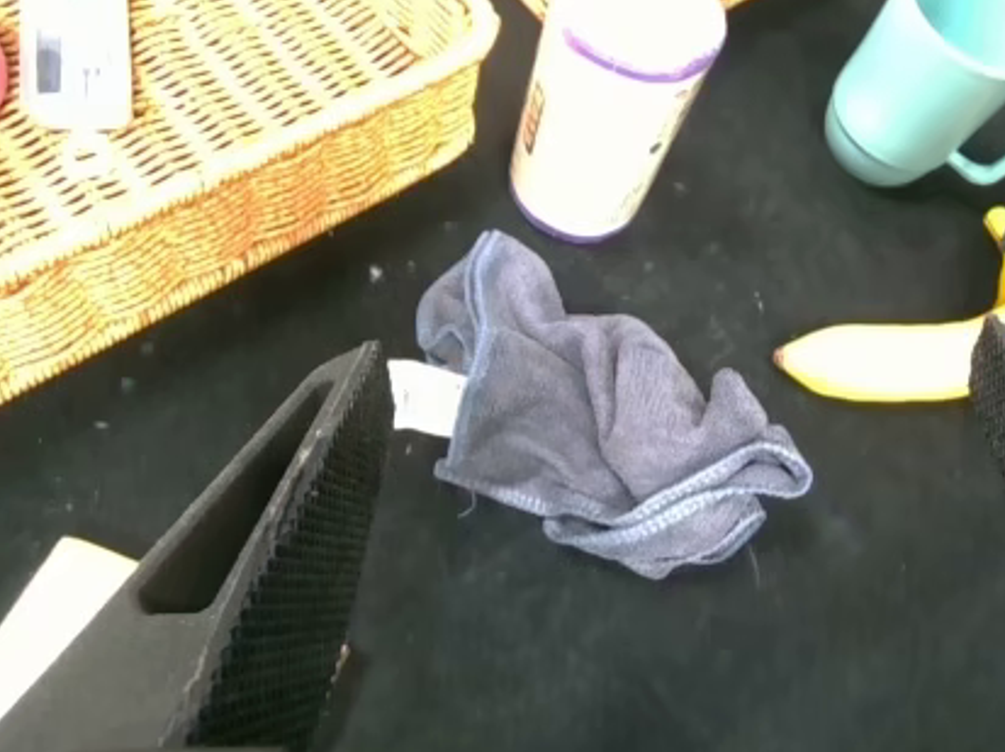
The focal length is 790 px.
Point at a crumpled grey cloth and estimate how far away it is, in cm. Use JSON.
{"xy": [594, 412], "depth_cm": 28.6}
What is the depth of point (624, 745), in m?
0.28
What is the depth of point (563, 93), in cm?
29.6
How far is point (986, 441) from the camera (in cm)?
38.4
